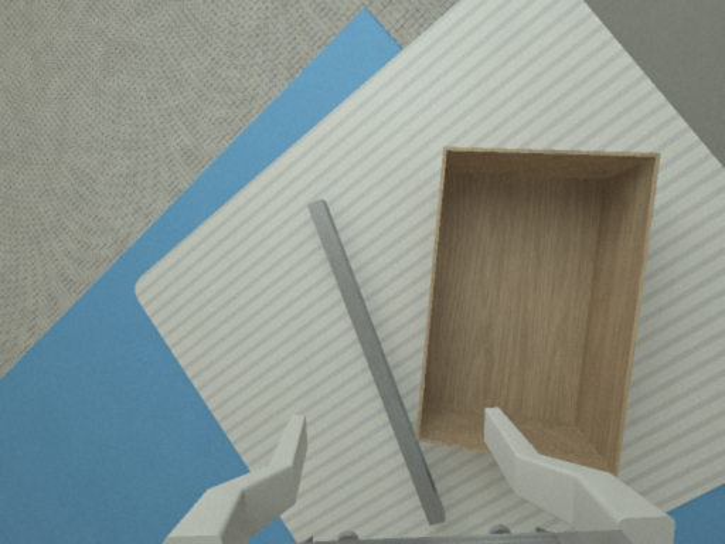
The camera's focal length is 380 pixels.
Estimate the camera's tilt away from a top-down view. About 12 deg.
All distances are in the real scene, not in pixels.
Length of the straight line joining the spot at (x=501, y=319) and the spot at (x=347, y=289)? About 118 mm.
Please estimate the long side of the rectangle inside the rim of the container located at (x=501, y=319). About 175 mm.
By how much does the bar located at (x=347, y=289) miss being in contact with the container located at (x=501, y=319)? About 14 mm.
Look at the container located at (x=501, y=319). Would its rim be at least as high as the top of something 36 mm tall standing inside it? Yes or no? Yes.
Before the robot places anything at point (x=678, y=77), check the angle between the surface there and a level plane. About 90 deg.
